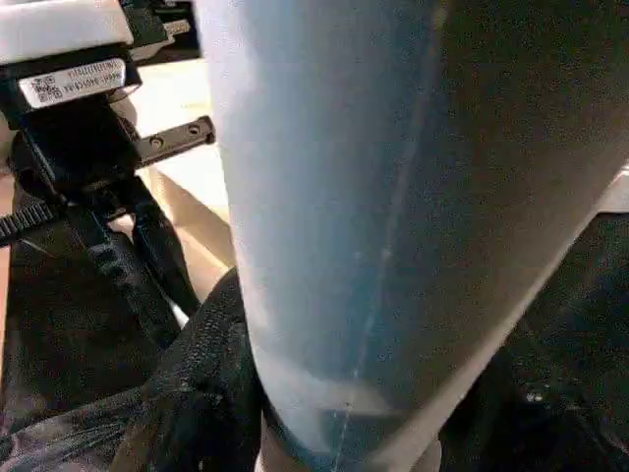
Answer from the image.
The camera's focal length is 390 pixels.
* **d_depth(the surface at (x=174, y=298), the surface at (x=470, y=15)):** 19.3 cm.
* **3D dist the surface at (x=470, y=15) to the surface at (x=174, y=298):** 22.1 cm.
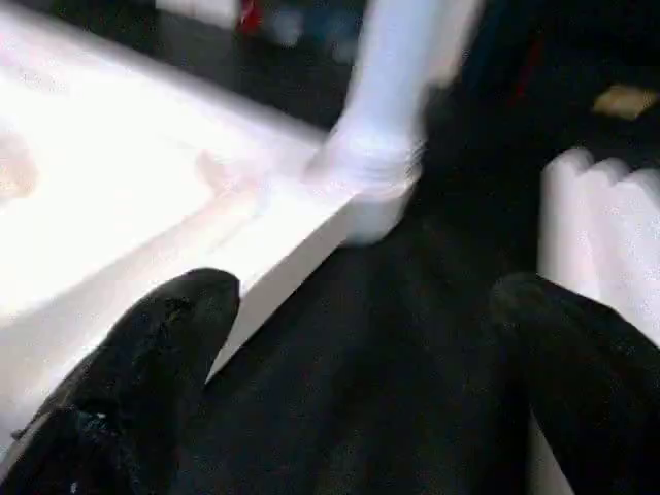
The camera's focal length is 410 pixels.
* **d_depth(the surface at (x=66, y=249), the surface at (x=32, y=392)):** 6.2 cm.
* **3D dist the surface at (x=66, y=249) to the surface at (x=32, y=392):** 8.5 cm.
